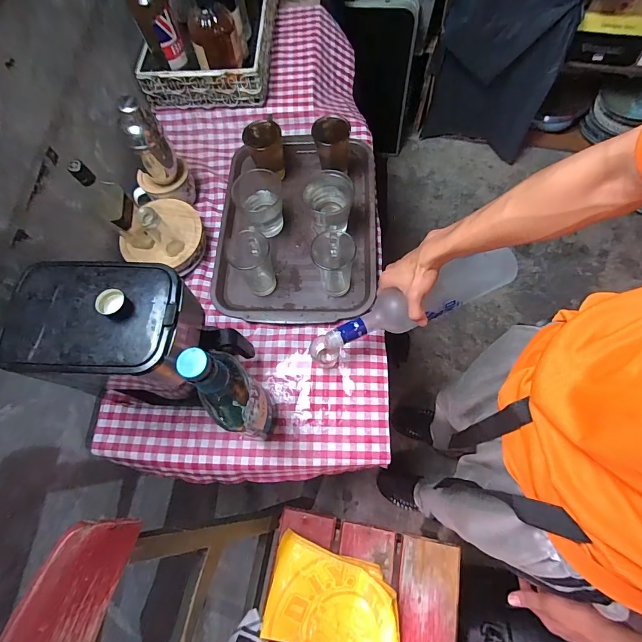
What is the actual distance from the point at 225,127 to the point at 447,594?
3.445 feet

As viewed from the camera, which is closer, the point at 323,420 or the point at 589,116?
the point at 323,420

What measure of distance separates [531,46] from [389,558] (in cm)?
154.7

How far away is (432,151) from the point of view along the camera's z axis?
1.61 meters

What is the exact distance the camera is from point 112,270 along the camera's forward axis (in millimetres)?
433

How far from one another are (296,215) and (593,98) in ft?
4.43

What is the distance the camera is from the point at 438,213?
1501 mm

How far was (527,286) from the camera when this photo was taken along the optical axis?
1366 mm

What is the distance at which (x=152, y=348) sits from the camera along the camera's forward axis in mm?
398

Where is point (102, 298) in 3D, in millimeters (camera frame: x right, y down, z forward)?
(-234, -25, 396)

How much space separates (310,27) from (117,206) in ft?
2.20

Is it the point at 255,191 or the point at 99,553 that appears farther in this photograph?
the point at 255,191

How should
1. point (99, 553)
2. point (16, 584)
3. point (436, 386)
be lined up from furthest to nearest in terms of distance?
point (436, 386) → point (16, 584) → point (99, 553)

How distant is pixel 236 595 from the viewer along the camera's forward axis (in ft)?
3.55

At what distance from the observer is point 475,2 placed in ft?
3.61

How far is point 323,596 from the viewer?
0.69 meters

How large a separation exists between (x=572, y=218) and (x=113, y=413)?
700 millimetres

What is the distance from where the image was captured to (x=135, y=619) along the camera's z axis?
725mm

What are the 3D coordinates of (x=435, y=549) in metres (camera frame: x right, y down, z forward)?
(0.225, 0.452, 0.730)

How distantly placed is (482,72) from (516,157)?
0.41m

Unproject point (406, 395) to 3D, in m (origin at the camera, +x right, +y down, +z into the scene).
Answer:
(0.285, 0.249, 1.241)

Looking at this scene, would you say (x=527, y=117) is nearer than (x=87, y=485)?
No

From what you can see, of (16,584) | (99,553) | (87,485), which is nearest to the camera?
(99,553)
